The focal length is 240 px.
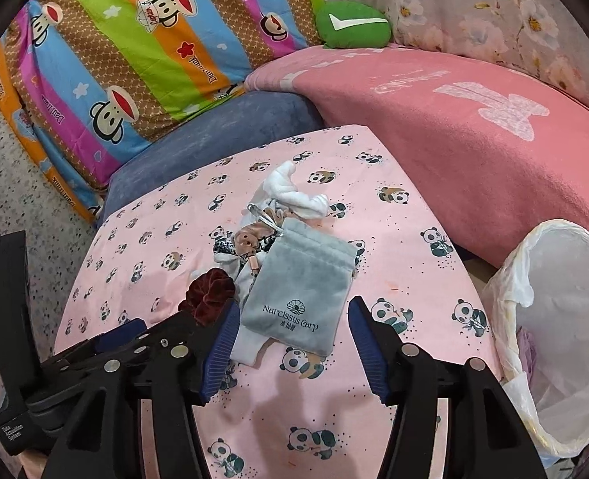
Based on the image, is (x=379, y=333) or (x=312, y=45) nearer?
(x=379, y=333)

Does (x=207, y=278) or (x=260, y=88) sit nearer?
(x=207, y=278)

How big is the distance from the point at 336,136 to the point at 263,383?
14.48 inches

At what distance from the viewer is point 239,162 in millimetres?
404

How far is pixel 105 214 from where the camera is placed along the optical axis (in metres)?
0.538

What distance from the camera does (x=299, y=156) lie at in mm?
359

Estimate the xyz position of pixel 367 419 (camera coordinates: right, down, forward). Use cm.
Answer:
(5.1, 12.4, 12.8)

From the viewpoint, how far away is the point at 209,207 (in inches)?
13.34

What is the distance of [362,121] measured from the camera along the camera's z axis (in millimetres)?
466

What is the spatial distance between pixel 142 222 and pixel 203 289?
29.1 centimetres

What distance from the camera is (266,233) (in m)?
0.198

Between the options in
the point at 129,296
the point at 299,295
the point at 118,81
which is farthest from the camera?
the point at 118,81

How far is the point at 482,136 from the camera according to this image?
0.242 m

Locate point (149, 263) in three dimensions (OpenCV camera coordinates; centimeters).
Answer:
(-20.6, 3.4, 30.0)

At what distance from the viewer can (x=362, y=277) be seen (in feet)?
0.665

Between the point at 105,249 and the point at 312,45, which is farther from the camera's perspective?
the point at 312,45

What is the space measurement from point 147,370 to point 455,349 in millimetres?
191

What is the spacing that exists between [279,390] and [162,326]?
0.098 metres

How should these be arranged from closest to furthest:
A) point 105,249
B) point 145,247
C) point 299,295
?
point 299,295 < point 145,247 < point 105,249

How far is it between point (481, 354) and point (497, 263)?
0.906ft

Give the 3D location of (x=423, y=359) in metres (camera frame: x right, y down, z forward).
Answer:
(0.045, 0.041, 0.068)

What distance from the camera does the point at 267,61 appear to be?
2.715 feet

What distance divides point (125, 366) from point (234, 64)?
1044mm
